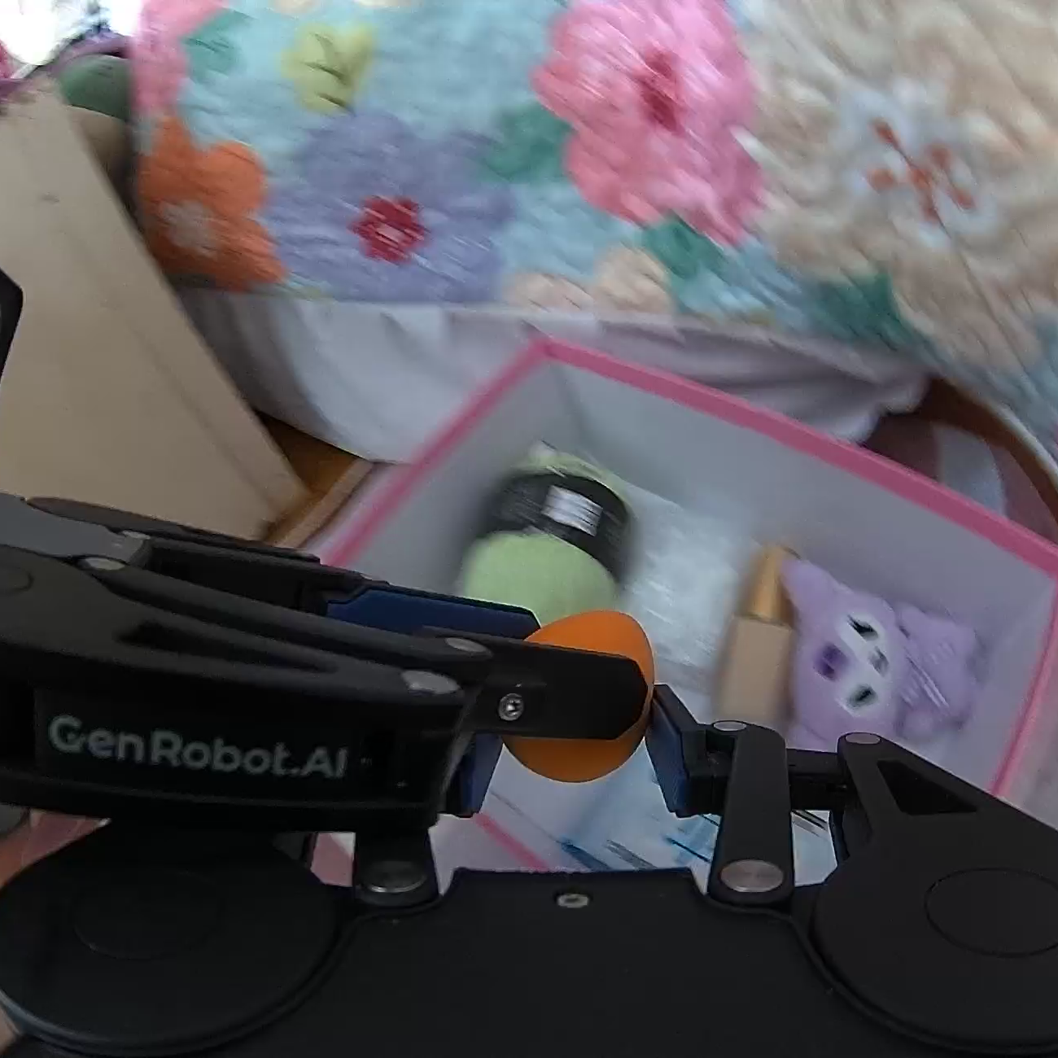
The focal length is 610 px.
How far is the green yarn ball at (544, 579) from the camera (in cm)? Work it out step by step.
Physical size ≈ 7.7 cm
Opposite edges: (469, 551), (614, 606)
Size in pixels = sqrt((614 - 469)^2 + (606 - 551)^2) = 155 px
Depth = focal length * physical size / size in pixels = 610 * 7.7 / 155 = 30.3 cm
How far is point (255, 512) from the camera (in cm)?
42.4
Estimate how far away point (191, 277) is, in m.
0.373
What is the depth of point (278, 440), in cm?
50.4
